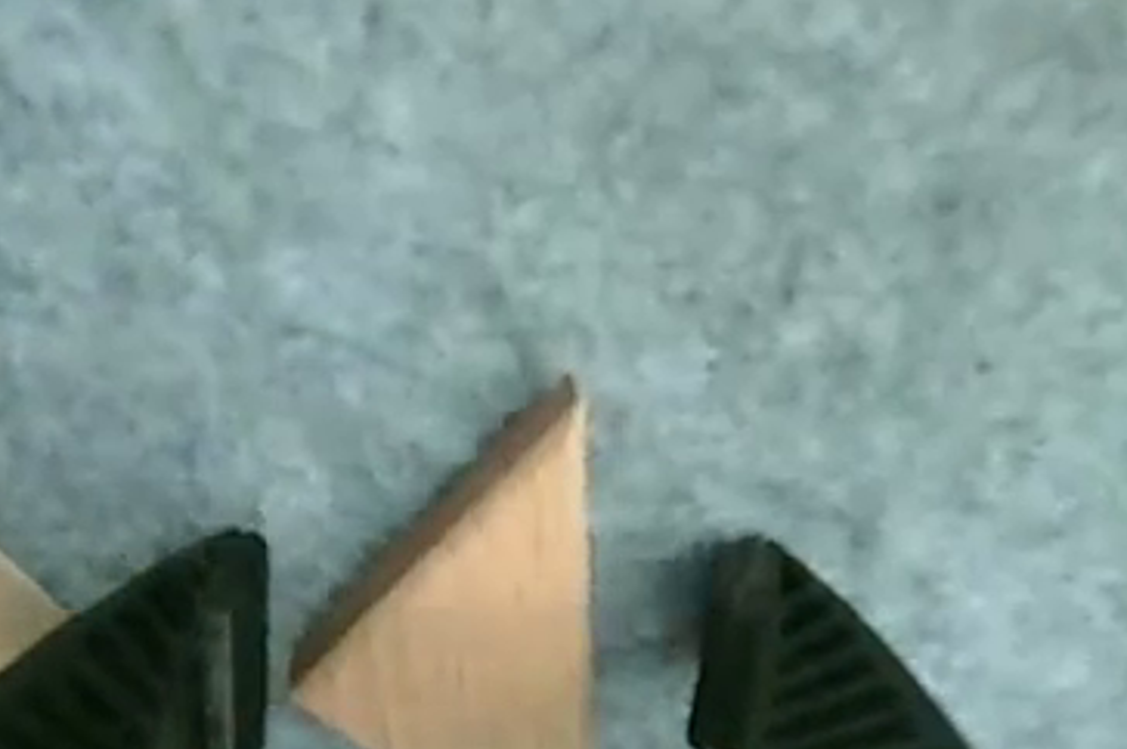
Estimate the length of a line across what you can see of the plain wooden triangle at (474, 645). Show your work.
Physical size: about 2.4 cm
Edges: (297, 649), (591, 643)
Size in the image = sqrt((591 - 297)^2 + (649 - 643)^2) = 294 px
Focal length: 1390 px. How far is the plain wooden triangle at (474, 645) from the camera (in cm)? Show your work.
Distance from the camera = focal length * physical size / size in the image = 1390 * 2.4 / 294 = 11.3 cm
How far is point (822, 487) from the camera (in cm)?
11.5
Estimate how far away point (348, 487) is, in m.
0.115
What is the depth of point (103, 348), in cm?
11.1
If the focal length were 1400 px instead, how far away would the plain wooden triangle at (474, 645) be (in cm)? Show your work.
Distance from the camera = focal length * physical size / size in the image = 1400 * 2.4 / 294 = 11.4 cm
